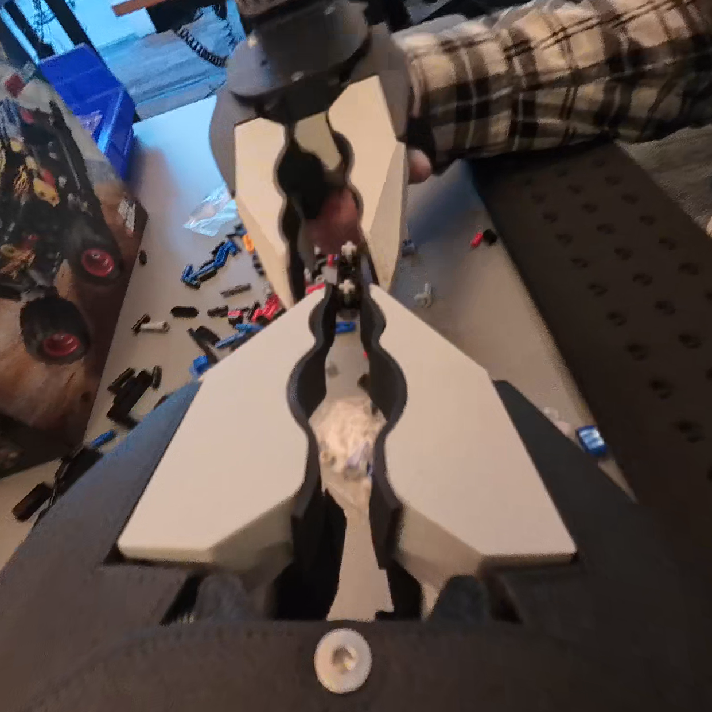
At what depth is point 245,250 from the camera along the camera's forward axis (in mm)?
385

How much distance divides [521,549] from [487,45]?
317 mm

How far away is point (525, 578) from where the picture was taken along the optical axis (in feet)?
0.204

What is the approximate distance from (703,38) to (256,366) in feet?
1.092

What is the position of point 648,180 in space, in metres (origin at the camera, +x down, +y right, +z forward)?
(-0.110, 0.182, 0.288)

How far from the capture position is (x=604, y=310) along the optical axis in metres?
0.244

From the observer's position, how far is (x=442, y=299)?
0.987ft

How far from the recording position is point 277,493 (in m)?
0.072

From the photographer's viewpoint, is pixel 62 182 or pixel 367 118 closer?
pixel 367 118

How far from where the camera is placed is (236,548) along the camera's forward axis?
65mm

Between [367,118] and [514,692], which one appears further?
[367,118]

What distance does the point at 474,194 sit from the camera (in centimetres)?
35.2

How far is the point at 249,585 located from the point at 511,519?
4.0 cm

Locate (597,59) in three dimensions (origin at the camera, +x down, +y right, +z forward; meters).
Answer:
(-0.178, 0.144, 0.274)

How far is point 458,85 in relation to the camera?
0.287m

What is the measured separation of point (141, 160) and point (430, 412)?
1.876 ft
